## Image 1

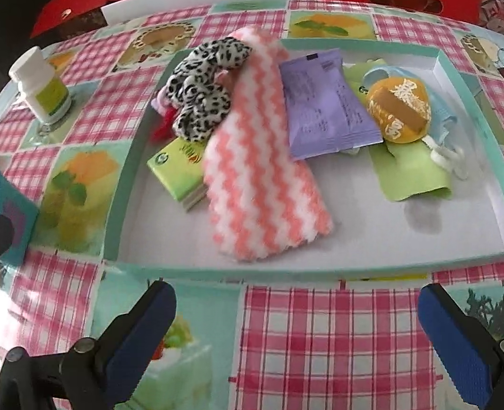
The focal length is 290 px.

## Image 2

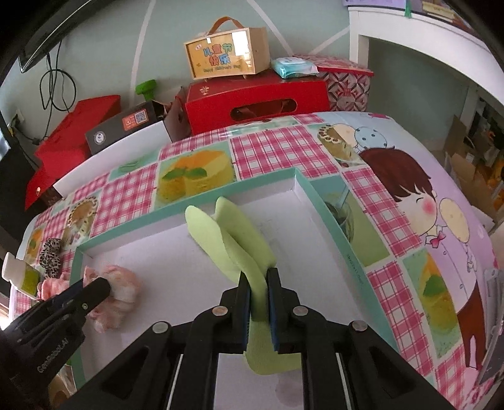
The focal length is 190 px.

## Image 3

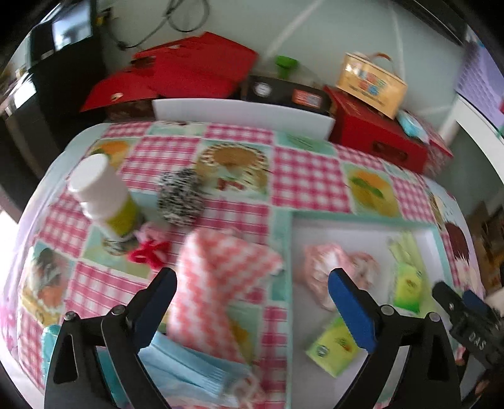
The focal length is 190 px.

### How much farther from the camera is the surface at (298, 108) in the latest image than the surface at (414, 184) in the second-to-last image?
16.1 centimetres

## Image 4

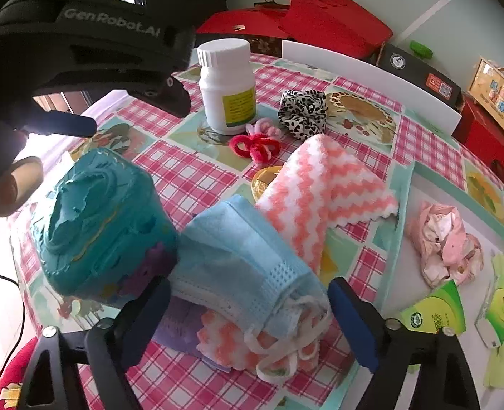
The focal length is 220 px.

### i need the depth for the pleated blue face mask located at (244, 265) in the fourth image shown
10.5 centimetres

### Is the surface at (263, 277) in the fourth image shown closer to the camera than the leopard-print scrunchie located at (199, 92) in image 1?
yep

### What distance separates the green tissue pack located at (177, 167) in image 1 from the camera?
20.1 centimetres

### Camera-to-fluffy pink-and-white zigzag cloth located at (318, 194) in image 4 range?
14.7 centimetres

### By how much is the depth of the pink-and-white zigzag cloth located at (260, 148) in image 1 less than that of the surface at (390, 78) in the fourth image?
11.7 centimetres

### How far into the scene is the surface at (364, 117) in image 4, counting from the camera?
25.5 centimetres

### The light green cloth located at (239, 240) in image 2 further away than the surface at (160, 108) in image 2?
nope

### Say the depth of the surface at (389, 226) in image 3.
22.8 centimetres

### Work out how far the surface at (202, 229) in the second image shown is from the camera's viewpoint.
13.9 centimetres

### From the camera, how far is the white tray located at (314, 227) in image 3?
22.7 centimetres

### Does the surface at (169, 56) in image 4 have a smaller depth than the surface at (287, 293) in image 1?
yep

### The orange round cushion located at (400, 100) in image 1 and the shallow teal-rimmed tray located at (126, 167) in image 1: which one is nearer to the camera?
the orange round cushion

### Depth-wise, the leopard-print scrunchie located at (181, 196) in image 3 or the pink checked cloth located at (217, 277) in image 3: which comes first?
the pink checked cloth

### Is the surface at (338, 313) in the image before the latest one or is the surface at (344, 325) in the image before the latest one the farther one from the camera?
the surface at (338, 313) in the image before the latest one

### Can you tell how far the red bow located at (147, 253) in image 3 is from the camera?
18.0 centimetres

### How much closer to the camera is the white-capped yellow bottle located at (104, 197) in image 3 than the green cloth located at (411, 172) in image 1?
4.4 centimetres

